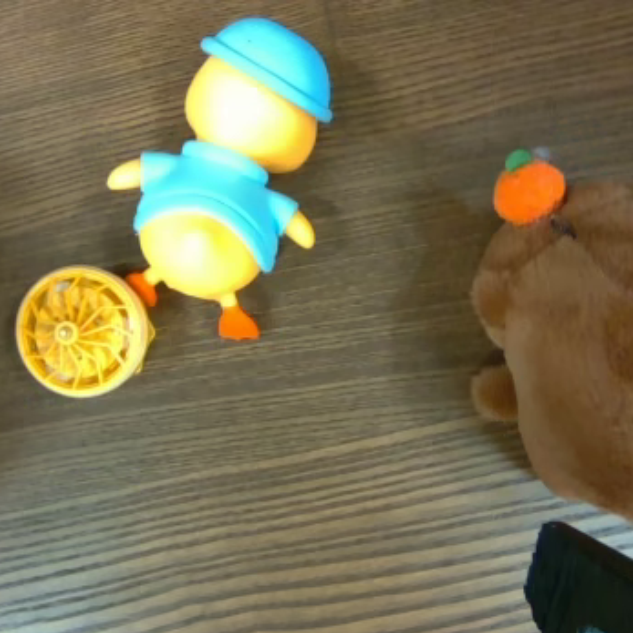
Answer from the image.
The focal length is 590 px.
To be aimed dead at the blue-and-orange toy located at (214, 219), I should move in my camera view up.
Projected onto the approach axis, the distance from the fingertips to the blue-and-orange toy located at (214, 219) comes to 0.126 m.
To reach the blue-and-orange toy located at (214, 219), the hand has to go left.
